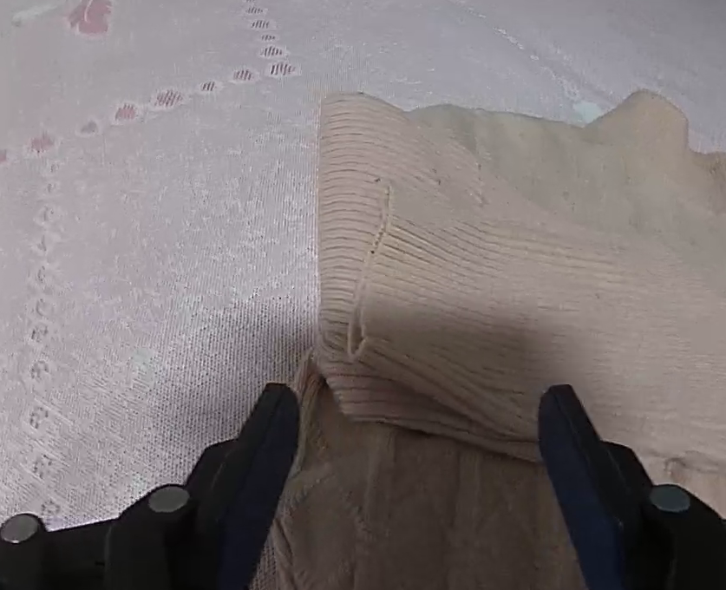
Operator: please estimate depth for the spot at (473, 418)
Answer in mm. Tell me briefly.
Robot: 147 mm.
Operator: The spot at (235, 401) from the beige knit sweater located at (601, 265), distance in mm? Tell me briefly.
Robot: Roughly 135 mm in a straight line.
